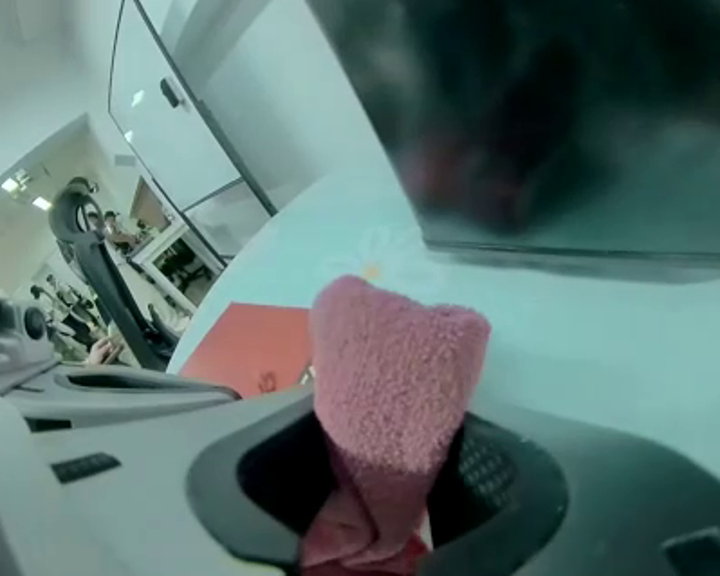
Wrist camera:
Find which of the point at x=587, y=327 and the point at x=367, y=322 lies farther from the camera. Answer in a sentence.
Of the point at x=587, y=327 and the point at x=367, y=322, the camera is farther from the point at x=587, y=327.
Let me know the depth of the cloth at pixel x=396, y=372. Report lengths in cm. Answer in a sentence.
The picture puts the cloth at pixel x=396, y=372 at a depth of 6.6 cm.
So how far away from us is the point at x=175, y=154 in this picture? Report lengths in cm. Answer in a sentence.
The point at x=175, y=154 sits 107.7 cm from the camera.
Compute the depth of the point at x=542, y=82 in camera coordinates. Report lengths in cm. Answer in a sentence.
The z-distance from the camera to the point at x=542, y=82 is 7.8 cm.
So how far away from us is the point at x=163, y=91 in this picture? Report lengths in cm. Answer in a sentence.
Relative to the camera, the point at x=163, y=91 sits at a depth of 70.1 cm.
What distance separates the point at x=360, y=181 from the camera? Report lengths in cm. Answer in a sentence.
Measured from the camera, the point at x=360, y=181 is 47.7 cm away.
